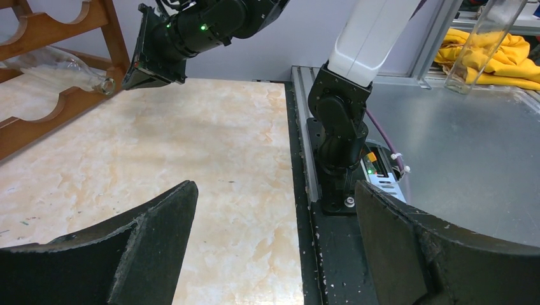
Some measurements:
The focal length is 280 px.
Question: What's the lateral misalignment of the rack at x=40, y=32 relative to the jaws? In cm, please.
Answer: 31.3 to the left

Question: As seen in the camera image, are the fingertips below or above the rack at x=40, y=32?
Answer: below

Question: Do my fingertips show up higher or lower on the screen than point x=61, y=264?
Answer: higher

